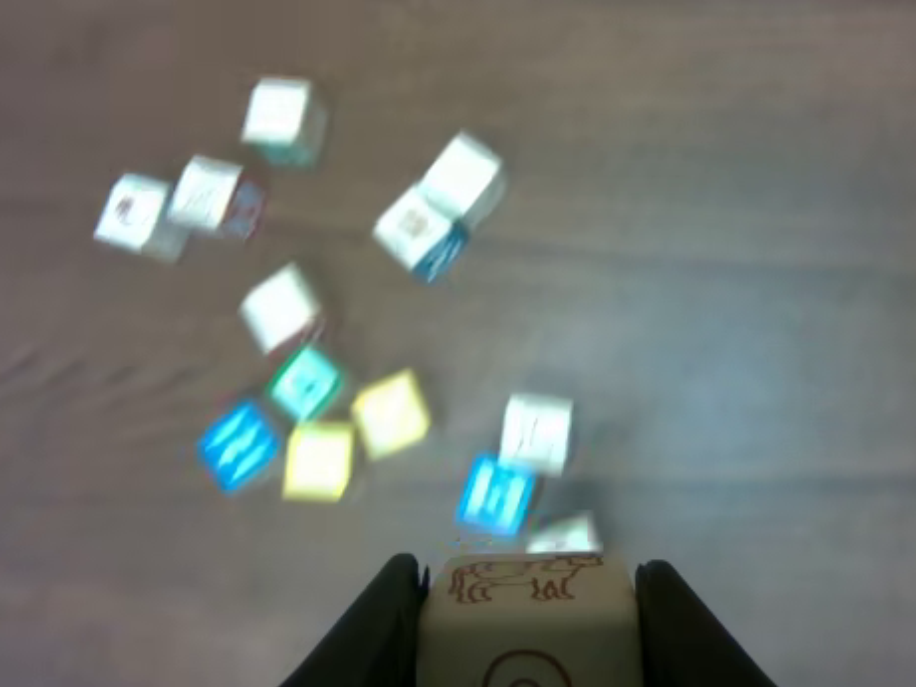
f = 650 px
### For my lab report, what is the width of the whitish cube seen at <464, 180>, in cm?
Edge to edge, the whitish cube seen at <464, 180> spans 3.6 centimetres.

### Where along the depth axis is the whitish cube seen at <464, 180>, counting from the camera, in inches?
The camera sees the whitish cube seen at <464, 180> at a depth of 12.7 inches.

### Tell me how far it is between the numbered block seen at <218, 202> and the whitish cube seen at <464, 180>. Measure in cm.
A straight line from the numbered block seen at <218, 202> to the whitish cube seen at <464, 180> would be 13.1 centimetres long.

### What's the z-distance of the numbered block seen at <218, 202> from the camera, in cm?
The numbered block seen at <218, 202> appears at a camera distance of 33.4 centimetres.

